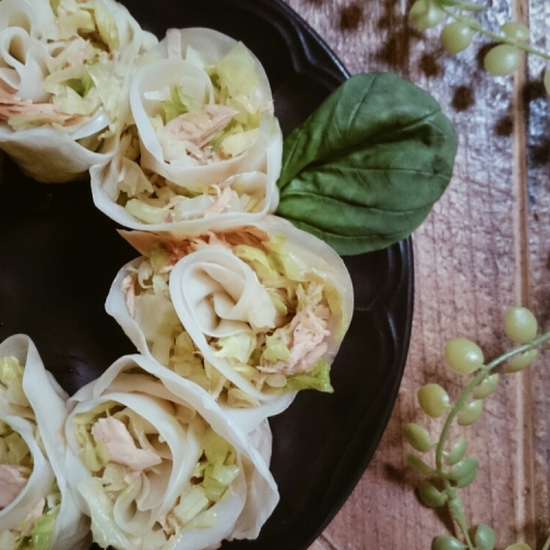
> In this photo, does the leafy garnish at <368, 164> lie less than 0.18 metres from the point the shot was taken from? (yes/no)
No.
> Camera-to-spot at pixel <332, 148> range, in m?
0.280
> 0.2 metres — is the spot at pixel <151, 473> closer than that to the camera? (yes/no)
No.
